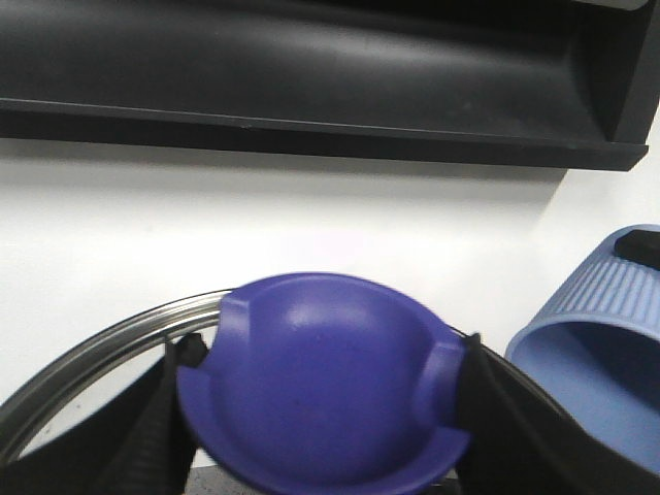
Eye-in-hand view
**For my depth test, please say which of pixel (546,120) and pixel (498,451) is the farther object.
1: pixel (498,451)
2: pixel (546,120)**
2

**camera to pixel (91,328) distance pls
1: 264.7 centimetres
2: 74.9 centimetres
3: 140.8 centimetres
4: 39.8 centimetres**
4

**Check whether the distance from the camera to pixel (26,219) exceeds 57 centimetres.
1: No
2: Yes**
1

**Distance between pixel (549,186) and pixel (640,309) please
1: 13.8 centimetres
2: 9.5 centimetres
3: 20.1 centimetres
4: 29.2 centimetres**
4

**So how far away from us is pixel (549,186) in this picture?
1: 219.2 centimetres
2: 469.6 centimetres
3: 47.7 centimetres
4: 102.3 centimetres**
3

**Depth ordering question: pixel (72,44) in front of pixel (640,309) relative to the camera?
1: No
2: Yes**
1

